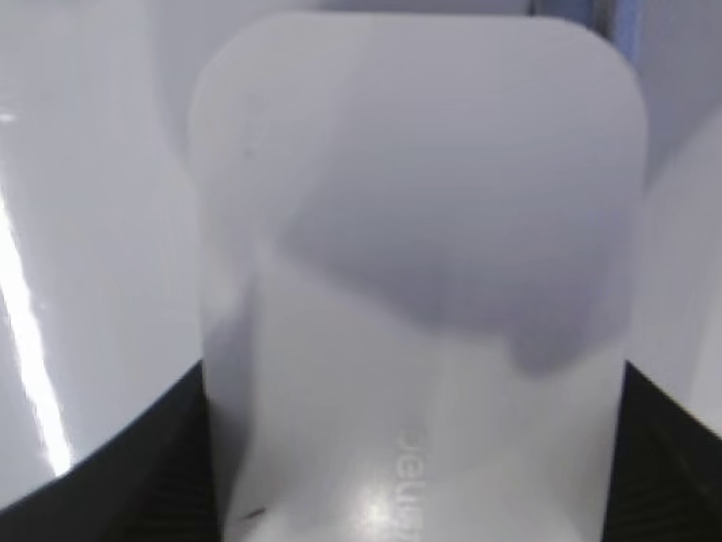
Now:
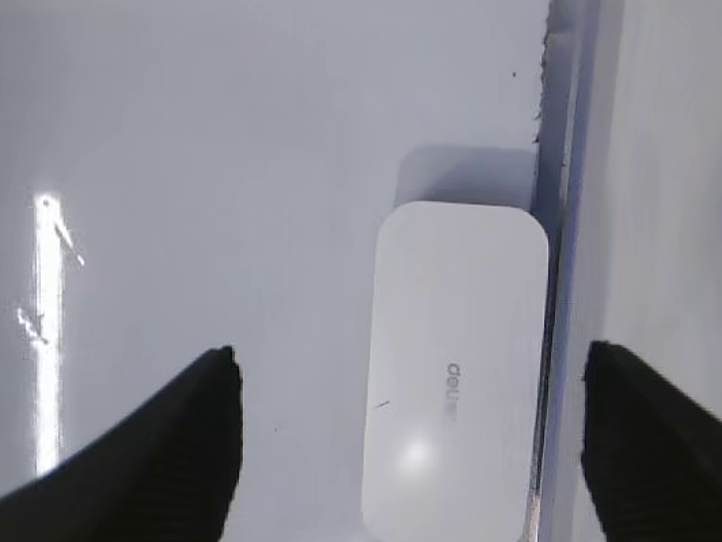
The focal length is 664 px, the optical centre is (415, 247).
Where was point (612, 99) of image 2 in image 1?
out of view
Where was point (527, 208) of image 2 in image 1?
[519, 6]
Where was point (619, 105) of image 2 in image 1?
out of view
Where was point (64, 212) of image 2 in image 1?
out of view
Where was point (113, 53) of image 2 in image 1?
out of view
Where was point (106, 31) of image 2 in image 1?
out of view
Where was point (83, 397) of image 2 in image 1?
out of view
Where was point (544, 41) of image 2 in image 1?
out of view
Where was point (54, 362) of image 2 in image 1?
out of view
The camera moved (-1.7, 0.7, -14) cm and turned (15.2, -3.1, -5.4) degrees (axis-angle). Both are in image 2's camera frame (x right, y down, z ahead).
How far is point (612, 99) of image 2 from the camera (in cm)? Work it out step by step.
In image 1: out of view, so can't triangulate
Depth by eye ≈ 25.4 cm
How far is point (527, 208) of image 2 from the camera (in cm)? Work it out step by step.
In image 1: (519, 6)
Lens distortion: small
With the camera's turn undone = (519, 6) rotated by (-15.2, 3.1, 5.4) degrees = (563, 202)
Shift in x = 563 - 527 = 36 px
Pixels from centre = 563 - 415 = 148 px
Depth = (focal length × move right - pixels from centre × move ahead) / shift = (664 × (-1.7) - 148 × (-14)) / 36 = (-1128.8 - (-2072)) / 36 = 943.2 / 36 = 26.2 cm
